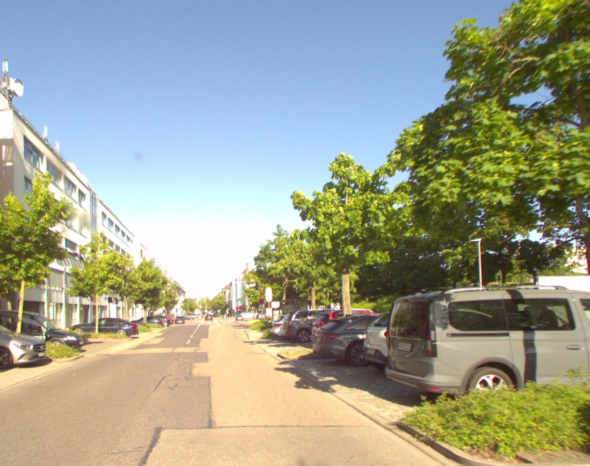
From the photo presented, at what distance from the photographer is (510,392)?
547 centimetres

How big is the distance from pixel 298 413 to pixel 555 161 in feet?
14.2

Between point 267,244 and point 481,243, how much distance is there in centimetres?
1596

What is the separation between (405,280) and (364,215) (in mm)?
30769

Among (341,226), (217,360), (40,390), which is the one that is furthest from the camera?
(341,226)

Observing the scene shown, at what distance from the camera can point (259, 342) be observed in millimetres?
21954

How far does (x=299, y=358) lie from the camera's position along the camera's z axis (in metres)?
13.9

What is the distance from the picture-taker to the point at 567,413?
517 cm

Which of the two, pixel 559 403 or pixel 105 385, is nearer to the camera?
pixel 559 403

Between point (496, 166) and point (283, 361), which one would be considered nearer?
point (496, 166)

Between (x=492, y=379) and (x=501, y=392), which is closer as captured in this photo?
(x=501, y=392)

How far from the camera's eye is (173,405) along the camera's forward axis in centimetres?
659

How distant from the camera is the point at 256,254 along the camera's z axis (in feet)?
129

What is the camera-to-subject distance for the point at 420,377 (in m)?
6.83

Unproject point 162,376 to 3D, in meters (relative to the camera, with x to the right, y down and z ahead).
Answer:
(-3.19, 3.37, 9.72)

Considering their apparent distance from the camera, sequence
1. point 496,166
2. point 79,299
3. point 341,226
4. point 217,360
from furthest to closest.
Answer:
point 79,299
point 341,226
point 217,360
point 496,166

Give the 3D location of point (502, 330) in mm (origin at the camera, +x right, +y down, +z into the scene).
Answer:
(2949, 1456, 6999)

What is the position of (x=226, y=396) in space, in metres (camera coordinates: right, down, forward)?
(-1.24, 2.91, 7.48)

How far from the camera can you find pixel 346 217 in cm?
1469

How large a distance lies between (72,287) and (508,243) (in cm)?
3751

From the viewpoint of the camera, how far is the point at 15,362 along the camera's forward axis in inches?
429

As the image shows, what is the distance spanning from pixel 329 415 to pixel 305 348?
11300 millimetres

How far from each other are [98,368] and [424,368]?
8.74 m
